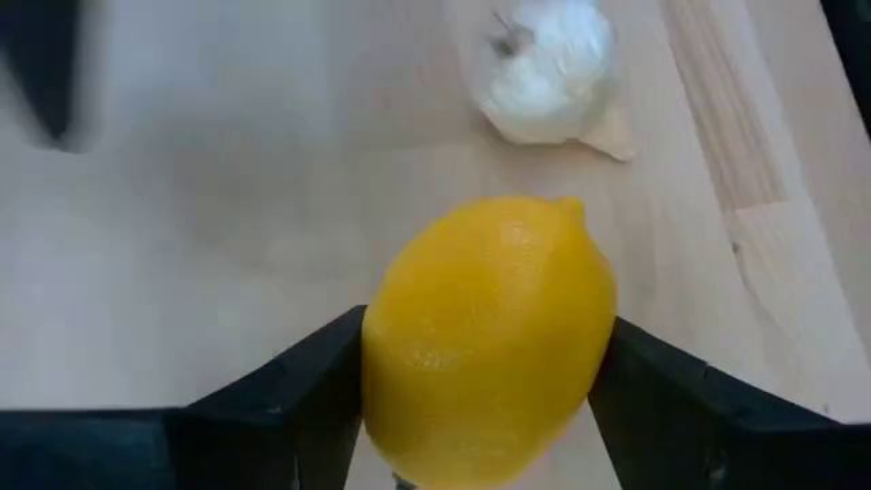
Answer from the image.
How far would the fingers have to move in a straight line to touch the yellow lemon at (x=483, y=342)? 3.3 cm
